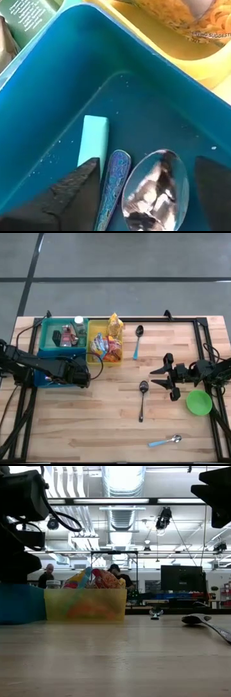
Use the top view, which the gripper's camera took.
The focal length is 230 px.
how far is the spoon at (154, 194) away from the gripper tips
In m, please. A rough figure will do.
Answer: The fingertips are 0.04m from the spoon at (154, 194).
